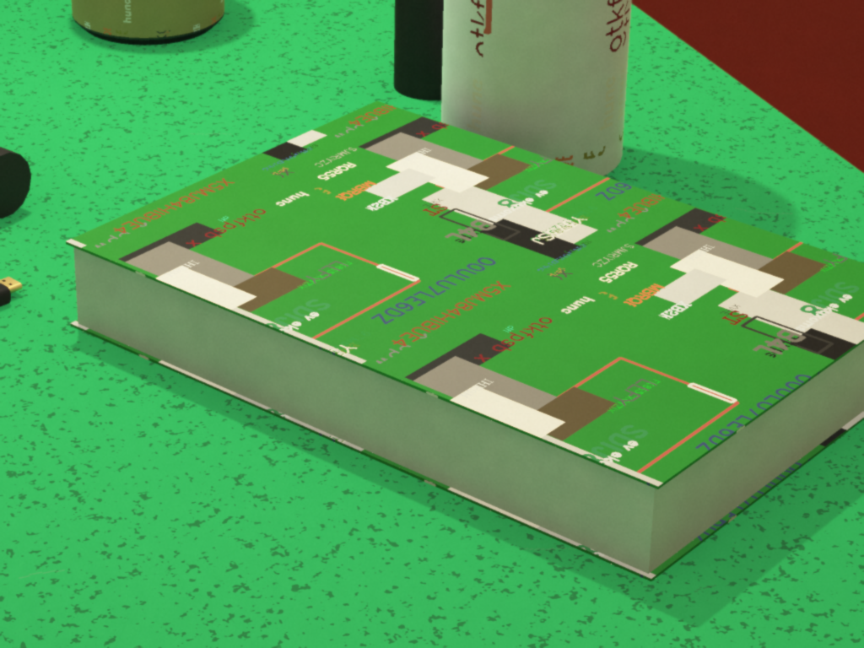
Give me the depth of point (859, 623).
=> approximately 25.9 inches
From the camera, how far is point (360, 52)?
=> approximately 40.3 inches
From where this photo was taken, how far away is point (456, 526)?
=> approximately 27.4 inches
What's the camera depth reading for point (210, 620)?
=> approximately 25.7 inches
Which object has the greater depth, point (396, 99) or point (720, 350)?
=> point (396, 99)
Please report the distance between the lens and point (65, 444).
=> approximately 28.9 inches
Estimate how far point (456, 526) lies from point (396, 99) in the physical scene.
=> approximately 12.6 inches
I'd like to know the distance between point (859, 623) and point (360, 52).
=> approximately 17.4 inches
